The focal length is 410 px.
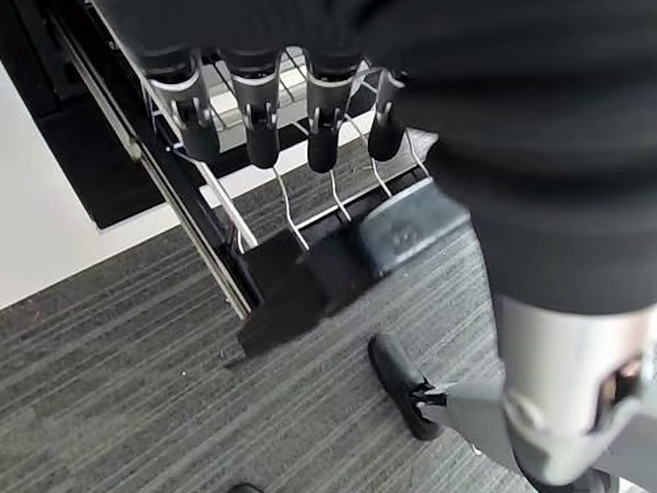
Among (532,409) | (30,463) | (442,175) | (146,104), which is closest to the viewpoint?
(442,175)

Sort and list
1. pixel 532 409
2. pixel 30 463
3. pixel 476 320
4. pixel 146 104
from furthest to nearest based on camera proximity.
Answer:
pixel 476 320, pixel 30 463, pixel 146 104, pixel 532 409

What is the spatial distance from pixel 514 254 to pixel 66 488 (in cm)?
71.3

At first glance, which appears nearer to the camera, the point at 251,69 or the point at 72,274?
the point at 251,69

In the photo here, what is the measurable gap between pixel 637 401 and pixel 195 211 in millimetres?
225

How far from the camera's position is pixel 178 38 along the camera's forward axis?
0.277 feet

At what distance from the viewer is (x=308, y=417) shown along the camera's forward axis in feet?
2.246

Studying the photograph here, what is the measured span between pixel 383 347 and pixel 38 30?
645 mm

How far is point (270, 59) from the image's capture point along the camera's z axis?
0.442 feet

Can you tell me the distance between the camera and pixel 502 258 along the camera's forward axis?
0.282 feet

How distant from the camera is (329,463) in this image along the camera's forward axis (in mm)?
671

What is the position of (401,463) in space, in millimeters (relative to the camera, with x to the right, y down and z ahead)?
(125, 370, 703)

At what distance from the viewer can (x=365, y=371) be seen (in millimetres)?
736

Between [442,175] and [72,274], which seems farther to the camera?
[72,274]

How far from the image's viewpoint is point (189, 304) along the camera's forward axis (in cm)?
68.8

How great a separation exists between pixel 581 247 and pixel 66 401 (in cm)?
71.5

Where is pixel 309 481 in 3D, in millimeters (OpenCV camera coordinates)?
(-30, 375, 655)

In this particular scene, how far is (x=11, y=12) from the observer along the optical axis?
0.272m

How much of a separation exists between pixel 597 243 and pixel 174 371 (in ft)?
2.226

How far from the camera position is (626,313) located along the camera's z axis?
9.2cm

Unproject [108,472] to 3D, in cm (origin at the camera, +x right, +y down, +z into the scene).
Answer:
(-31.4, 32.3, 58.7)

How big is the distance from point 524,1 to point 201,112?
127 millimetres
